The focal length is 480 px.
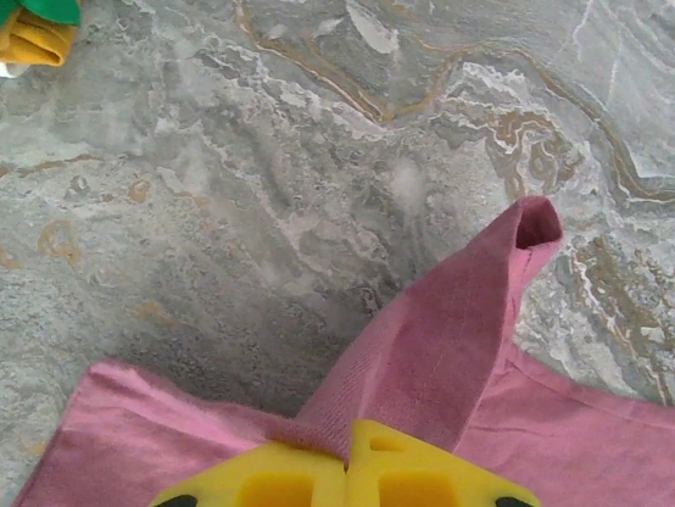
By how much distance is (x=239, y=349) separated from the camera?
191 millimetres

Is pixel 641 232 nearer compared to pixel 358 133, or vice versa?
pixel 358 133

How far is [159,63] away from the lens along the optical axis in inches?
7.39

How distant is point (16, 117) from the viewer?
0.569ft

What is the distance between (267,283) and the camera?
7.69 inches

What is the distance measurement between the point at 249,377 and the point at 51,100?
12.8cm

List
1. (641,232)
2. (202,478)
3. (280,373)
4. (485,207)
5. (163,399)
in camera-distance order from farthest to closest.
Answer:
(641,232) → (485,207) → (280,373) → (163,399) → (202,478)

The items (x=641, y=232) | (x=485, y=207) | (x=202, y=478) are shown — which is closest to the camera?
(x=202, y=478)

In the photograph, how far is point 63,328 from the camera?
0.174 metres

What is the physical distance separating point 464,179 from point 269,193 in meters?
0.091

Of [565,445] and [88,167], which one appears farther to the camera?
[565,445]

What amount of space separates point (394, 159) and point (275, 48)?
2.67 inches

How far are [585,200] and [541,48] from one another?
0.258 ft

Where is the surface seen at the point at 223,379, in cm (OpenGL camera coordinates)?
(-4.5, -5.0, -18.9)

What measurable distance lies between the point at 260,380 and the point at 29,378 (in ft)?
0.273

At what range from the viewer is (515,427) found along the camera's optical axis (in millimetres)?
222

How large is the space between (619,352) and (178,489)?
24.4 cm

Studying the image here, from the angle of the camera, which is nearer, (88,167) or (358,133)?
(88,167)

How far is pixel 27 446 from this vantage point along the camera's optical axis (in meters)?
0.169

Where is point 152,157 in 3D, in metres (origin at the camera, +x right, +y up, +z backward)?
(-0.071, 0.037, -0.186)

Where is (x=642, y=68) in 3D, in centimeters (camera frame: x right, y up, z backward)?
(16.2, 9.8, -25.4)

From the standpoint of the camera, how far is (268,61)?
20.0cm

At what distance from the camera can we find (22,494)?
16.5 cm
